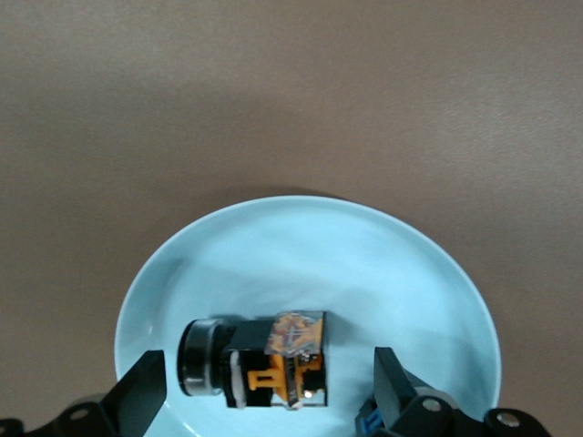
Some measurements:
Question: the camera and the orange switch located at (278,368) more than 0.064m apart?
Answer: yep

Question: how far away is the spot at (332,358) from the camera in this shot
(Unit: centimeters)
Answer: Approximately 18.2cm.

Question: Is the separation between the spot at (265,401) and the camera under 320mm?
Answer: yep

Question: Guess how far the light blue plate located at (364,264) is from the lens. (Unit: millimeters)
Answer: Roughly 167mm.

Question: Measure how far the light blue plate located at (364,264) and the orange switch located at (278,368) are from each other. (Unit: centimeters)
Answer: Estimated: 6.1cm.

